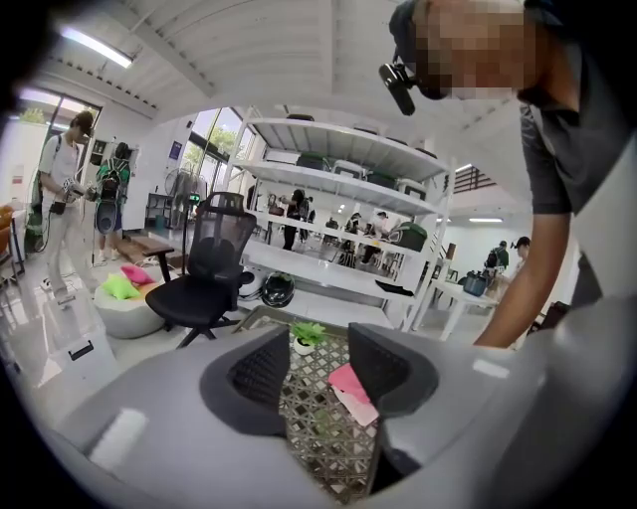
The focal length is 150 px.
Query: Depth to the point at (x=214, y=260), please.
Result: Approximately 989mm
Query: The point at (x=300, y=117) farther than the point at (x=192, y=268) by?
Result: Approximately 185mm
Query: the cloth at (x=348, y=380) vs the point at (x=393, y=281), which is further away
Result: The point at (x=393, y=281)
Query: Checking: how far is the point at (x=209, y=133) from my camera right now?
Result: Approximately 3325mm
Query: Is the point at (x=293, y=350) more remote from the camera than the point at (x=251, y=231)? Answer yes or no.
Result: No
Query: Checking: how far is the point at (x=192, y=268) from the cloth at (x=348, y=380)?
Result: Approximately 1274mm
